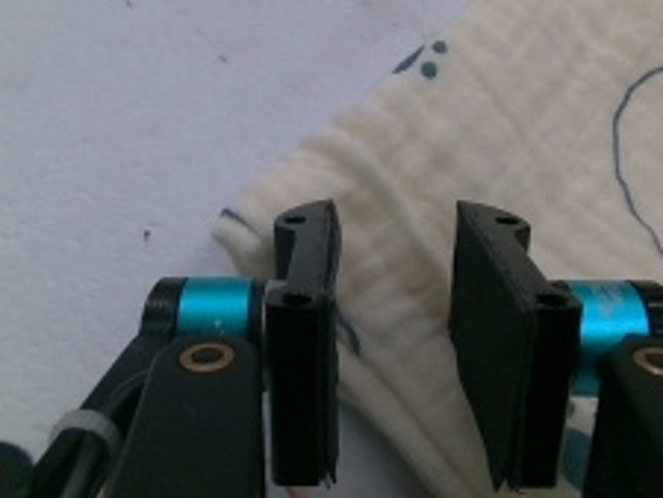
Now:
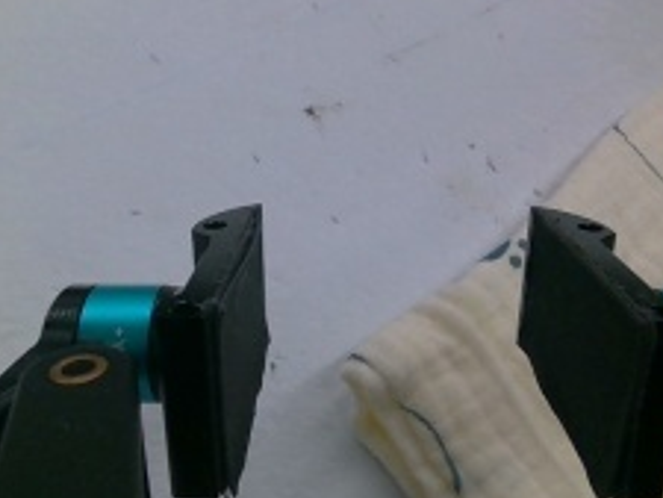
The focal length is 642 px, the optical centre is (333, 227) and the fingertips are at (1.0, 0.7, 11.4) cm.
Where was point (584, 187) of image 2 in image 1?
out of view
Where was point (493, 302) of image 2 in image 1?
[399, 127]
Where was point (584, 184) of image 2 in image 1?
out of view
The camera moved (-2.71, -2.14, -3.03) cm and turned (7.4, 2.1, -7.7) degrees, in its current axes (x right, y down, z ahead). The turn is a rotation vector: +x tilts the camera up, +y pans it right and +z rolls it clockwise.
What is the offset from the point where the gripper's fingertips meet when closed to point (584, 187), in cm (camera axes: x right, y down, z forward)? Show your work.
Match in image 1: out of view, so can't triangulate
Estimated depth ~ 18.1 cm
Right of the camera = (x - centre x) * depth / focal length = (584 - 333) * 18.1 / 642 = 7.1 cm
Down from the camera = (y - centre y) * depth / focal length = (187 - 227) * 18.1 / 642 = -1.1 cm
From the fingertips = (right, down, depth) - fingertips = (7.1, -1.1, 18.1) - (1.0, 0.7, 11.4) = (6.1, -1.8, 6.7) cm
If I closed now, would that point be between the fingertips? no
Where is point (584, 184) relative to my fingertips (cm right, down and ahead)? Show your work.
Match in image 1: out of view, so can't triangulate
Estimated depth ~ 18.2 cm
Right of the camera = (x - centre x) * depth / focal length = (584 - 333) * 18.2 / 642 = 7.1 cm
Down from the camera = (y - centre y) * depth / focal length = (184 - 227) * 18.2 / 642 = -1.2 cm
From the fingertips = (right, down, depth) - fingertips = (7.1, -1.2, 18.2) - (1.0, 0.7, 11.4) = (6.1, -1.9, 6.8) cm
If I closed now, would that point be between the fingertips? no
